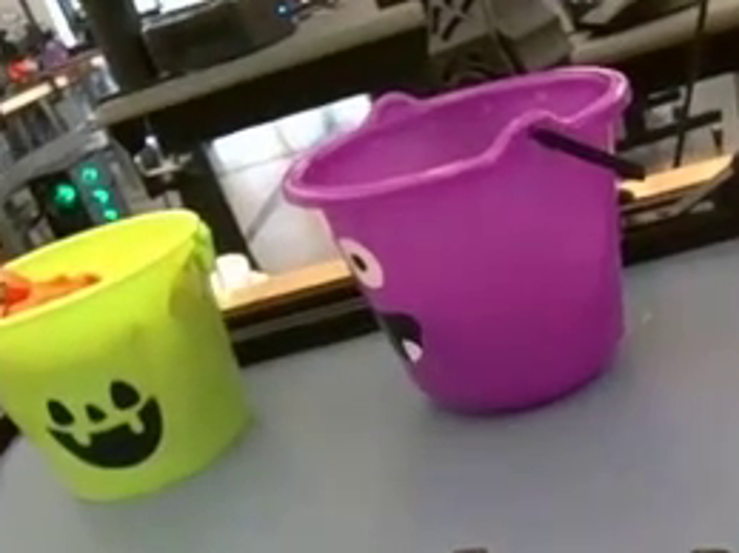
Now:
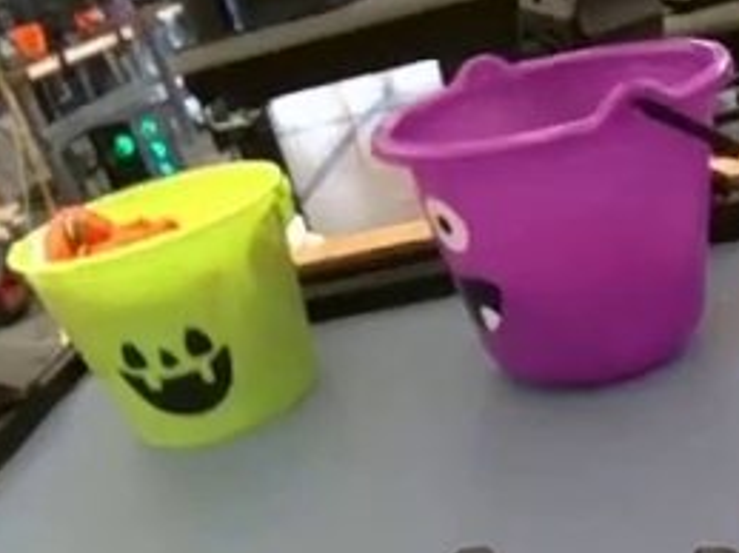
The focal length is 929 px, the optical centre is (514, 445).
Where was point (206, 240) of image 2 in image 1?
[124, 293]
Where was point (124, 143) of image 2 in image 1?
[65, 192]
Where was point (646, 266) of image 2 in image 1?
[560, 292]
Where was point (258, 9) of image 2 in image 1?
[185, 54]
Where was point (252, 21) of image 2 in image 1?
[179, 66]
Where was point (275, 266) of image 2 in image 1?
[197, 314]
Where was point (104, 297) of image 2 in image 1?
[24, 357]
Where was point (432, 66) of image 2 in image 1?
[364, 100]
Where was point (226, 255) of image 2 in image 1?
[145, 306]
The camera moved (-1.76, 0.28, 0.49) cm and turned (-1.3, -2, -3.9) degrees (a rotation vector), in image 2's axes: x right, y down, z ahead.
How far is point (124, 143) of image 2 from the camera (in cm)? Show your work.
In image 1: (65, 192)
Lens distortion: small
With the camera's turn undone = (65, 192) rotated by (1.3, 2, 3.9) degrees = (120, 145)
Parallax in x = 120 − 124 = -4 px, too small to triangulate
Depth ≈ 408.0 cm
